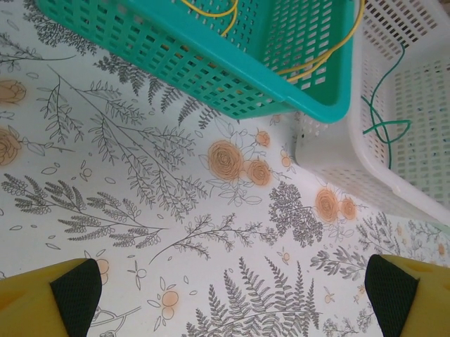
Question: In the direction the gripper is pointing, would moving 25 cm take the fingertips beyond the white basket located at 413,189? Yes or no?
Answer: yes

Question: As seen from the wrist camera, should the white basket located at 413,189 be pushed left or right so that it lines up with the gripper?
Answer: left

Question: What is the depth of the white basket located at 413,189 relative to the teal basket located at 205,54, as seen from the camera: farther or closer?
Answer: farther

